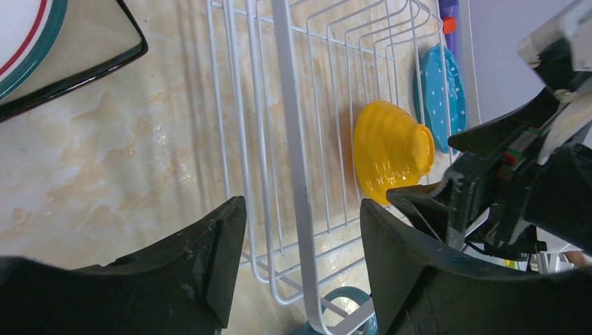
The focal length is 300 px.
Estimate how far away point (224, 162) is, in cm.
24.2
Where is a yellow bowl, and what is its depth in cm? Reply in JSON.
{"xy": [393, 141], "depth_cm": 31.0}
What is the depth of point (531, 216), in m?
0.192
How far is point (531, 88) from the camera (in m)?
0.624
